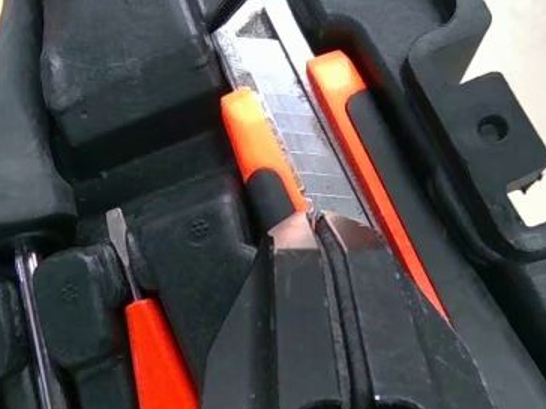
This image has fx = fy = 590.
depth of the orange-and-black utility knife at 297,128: 11.3 cm.
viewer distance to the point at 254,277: 8.3 cm.
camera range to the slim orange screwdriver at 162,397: 10.0 cm.
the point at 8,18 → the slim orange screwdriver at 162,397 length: 8.1 cm.
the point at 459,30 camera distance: 10.5 cm.
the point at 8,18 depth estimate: 12.0 cm.
